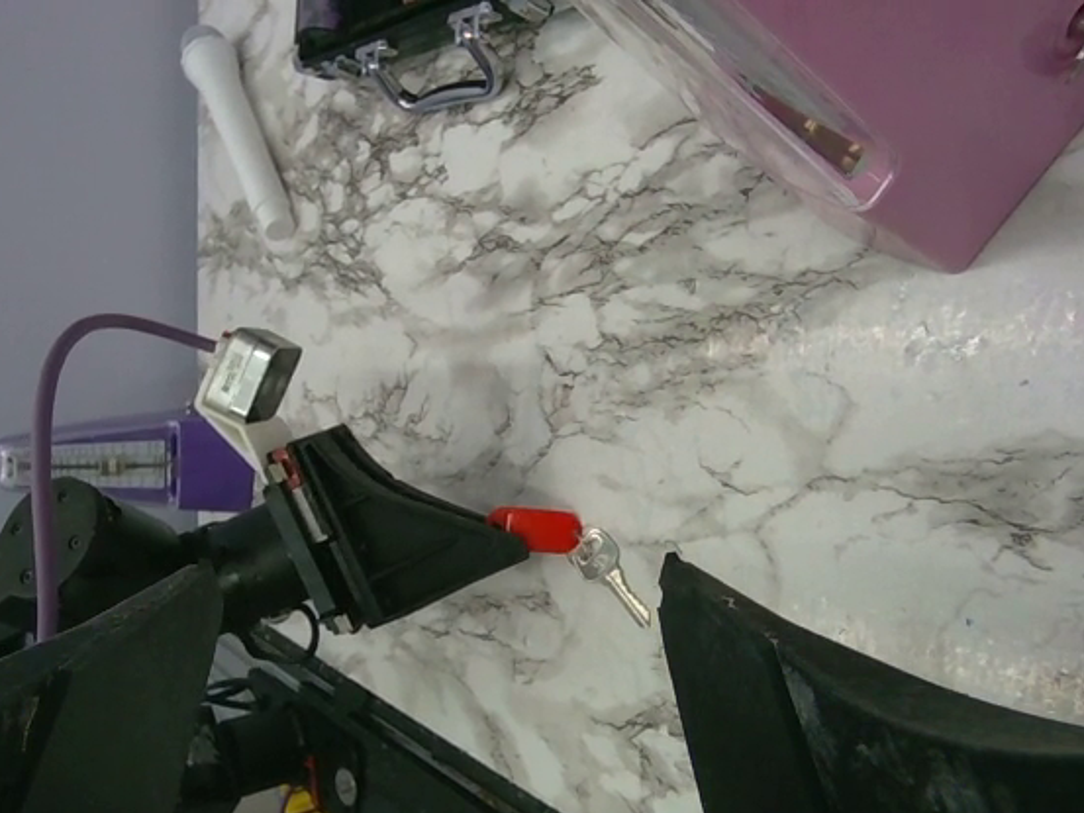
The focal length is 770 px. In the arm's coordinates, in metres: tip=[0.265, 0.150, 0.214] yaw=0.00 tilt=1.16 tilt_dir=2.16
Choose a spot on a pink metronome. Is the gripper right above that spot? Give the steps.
Pink metronome: pixel (910, 116)
Spot straight below the gripper: (895, 523)
Offset right in the image ≈ 0.038 m
Offset up in the image ≈ 0.110 m
Image right, in the arm's axes = (cos(yaw), sin(yaw)) = (cos(0.00), sin(0.00)) = (1.000, 0.000)
Image up, in the arm's axes = (-sin(yaw), cos(yaw)) = (0.000, 1.000)
Move = offset right * image right + offset up * image up = 0.038 * (1.000, 0.000) + 0.110 * (0.000, 1.000) = (0.038, 0.110) m
Target = tip + move = (0.265, 0.150) + (0.038, 0.110) = (0.303, 0.260) m
Distance to move = sqrt(0.038^2 + 0.110^2) = 0.116 m
Lined up (within 0.02 m)? 0.116 >= 0.02, so no
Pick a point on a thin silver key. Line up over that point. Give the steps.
Thin silver key: pixel (596, 557)
Spot straight below the gripper: (895, 523)
Offset right in the image ≈ -0.142 m
Offset up in the image ≈ -0.023 m
Image right, in the arm's axes = (cos(yaw), sin(yaw)) = (cos(0.00), sin(0.00)) = (1.000, 0.000)
Image up, in the arm's axes = (-sin(yaw), cos(yaw)) = (0.000, 1.000)
Move = offset right * image right + offset up * image up = -0.142 * (1.000, 0.000) + (-0.023) * (0.000, 1.000) = (-0.142, -0.023) m
Target = tip + move = (0.265, 0.150) + (-0.142, -0.023) = (0.123, 0.127) m
Distance to move = sqrt((-0.142)^2 + (-0.023)^2) = 0.144 m
Lined up before the move (within 0.02 m)? 0.144 >= 0.02, so no
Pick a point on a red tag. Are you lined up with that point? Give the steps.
Red tag: pixel (549, 529)
Spot straight below the gripper: (895, 523)
Offset right in the image ≈ -0.161 m
Offset up in the image ≈ -0.010 m
Image right, in the arm's axes = (cos(yaw), sin(yaw)) = (cos(0.00), sin(0.00)) = (1.000, 0.000)
Image up, in the arm's axes = (-sin(yaw), cos(yaw)) = (0.000, 1.000)
Move = offset right * image right + offset up * image up = -0.161 * (1.000, 0.000) + (-0.010) * (0.000, 1.000) = (-0.161, -0.010) m
Target = tip + move = (0.265, 0.150) + (-0.161, -0.010) = (0.104, 0.140) m
Distance to move = sqrt((-0.161)^2 + (-0.010)^2) = 0.161 m
Lined up (within 0.02 m)? 0.161 >= 0.02, so no
